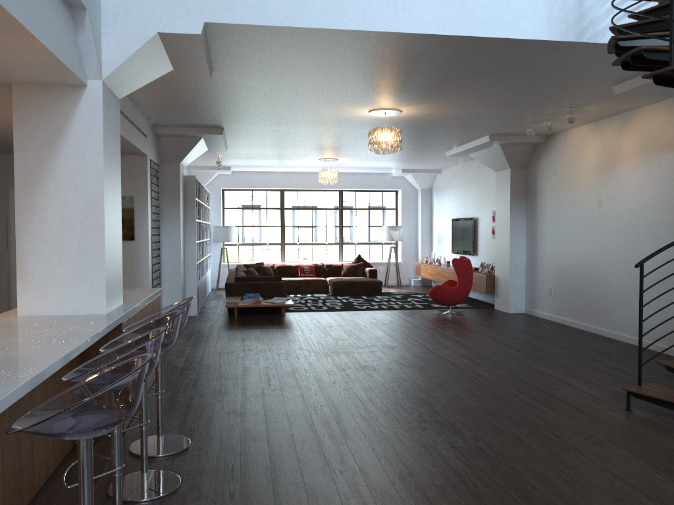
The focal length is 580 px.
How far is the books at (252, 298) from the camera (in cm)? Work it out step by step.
Edges: (243, 298), (264, 298)
Physical span ≈ 35.5 cm
Span in the image = 264 - 243 = 21 px
Distance = focal length × physical span / span in the image = 580 × 35.5 / 21 = 980.5 cm
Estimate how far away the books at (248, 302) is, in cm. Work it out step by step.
Edges: (238, 302), (261, 301)
Physical span ≈ 38.0 cm
Span in the image = √((261 - 238)² + (302 - 301)²) = 23 px
Distance = focal length × physical span / span in the image = 580 × 38.0 / 23 = 958.3 cm
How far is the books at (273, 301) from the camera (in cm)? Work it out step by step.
Edges: (262, 300), (286, 300)
Physical span ≈ 40.1 cm
Span in the image = 286 - 262 = 24 px
Distance = focal length × physical span / span in the image = 580 × 40.1 / 24 = 969.1 cm
